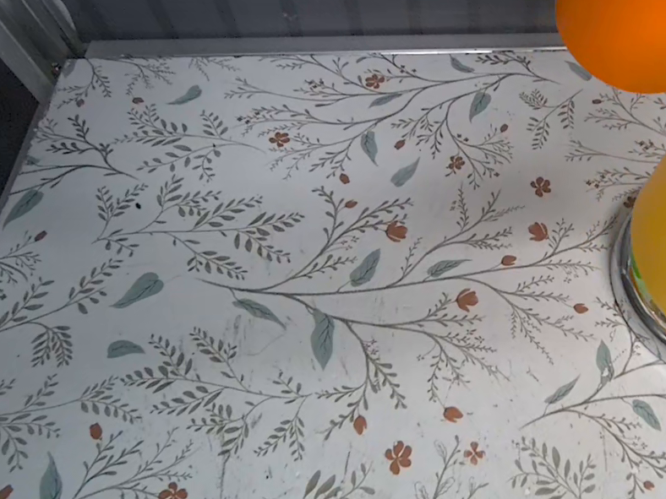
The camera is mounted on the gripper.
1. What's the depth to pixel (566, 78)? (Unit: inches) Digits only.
18.4
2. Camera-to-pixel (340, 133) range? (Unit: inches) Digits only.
19.1
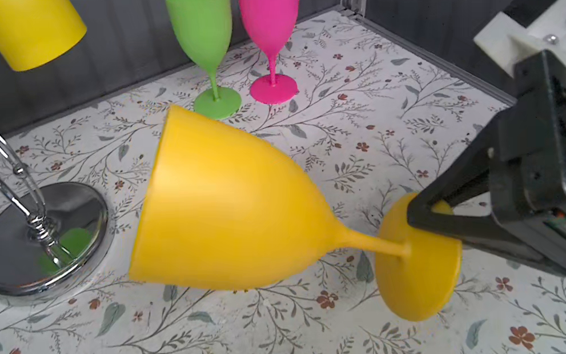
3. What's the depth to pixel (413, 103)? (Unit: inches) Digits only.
22.2
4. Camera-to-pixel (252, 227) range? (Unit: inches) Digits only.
6.9
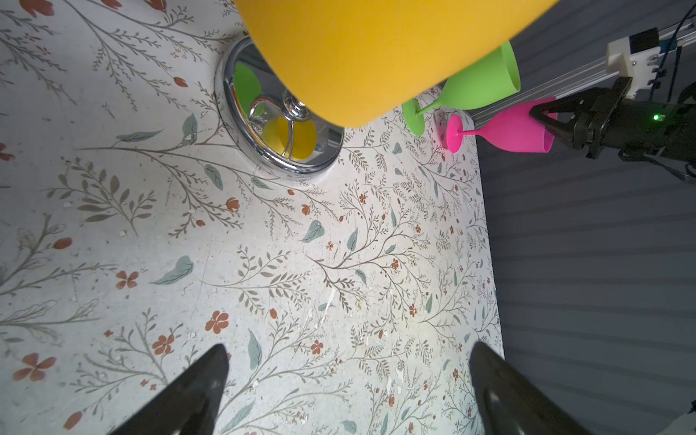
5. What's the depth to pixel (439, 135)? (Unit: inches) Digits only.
21.4
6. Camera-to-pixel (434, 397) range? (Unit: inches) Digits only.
14.9
